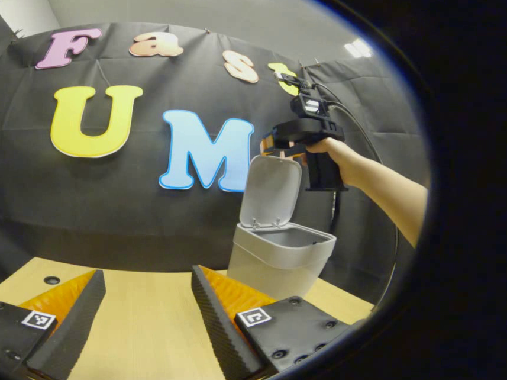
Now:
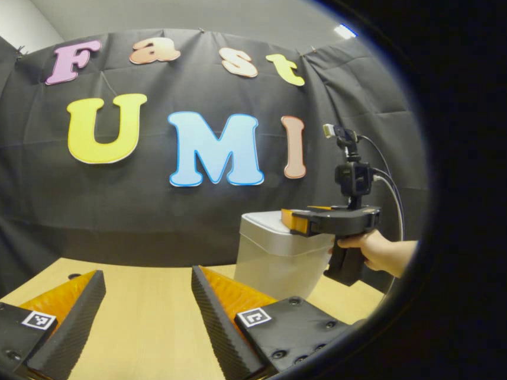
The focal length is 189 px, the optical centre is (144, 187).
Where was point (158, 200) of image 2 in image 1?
[144, 202]
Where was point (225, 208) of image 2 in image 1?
[214, 214]
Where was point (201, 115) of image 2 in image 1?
[197, 115]
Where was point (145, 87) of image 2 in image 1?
[142, 80]
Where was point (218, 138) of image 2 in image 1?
[213, 141]
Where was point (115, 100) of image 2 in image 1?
[108, 90]
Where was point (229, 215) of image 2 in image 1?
[217, 222]
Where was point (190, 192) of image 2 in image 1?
[179, 196]
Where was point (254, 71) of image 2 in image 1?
[255, 77]
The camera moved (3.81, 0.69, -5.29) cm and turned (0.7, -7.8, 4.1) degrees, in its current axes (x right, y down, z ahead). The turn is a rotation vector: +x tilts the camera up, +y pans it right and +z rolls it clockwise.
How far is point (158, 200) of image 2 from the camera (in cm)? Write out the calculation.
Same point in image 1: (144, 202)
Lens distortion: small
With the camera's turn undone = (144, 202) rotated by (-0.7, 7.8, -4.1) degrees = (171, 204)
Parallax in x = 171 − 158 = 13 px
Pixels from centre = 171 − 144 = 27 px
Depth = (focal length × move right − pixels from centre × move ahead) ÷ parallax = (189 × 3.81 − 27 × (-5.29)) ÷ 13 = (720.09 − (-142.83)) ÷ 13 = 862.92 ÷ 13 = 66.4 cm
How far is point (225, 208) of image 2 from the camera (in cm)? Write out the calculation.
Same point in image 1: (214, 214)
Lens distortion: too large to triangulate
Estimated depth ≈ 63.9 cm
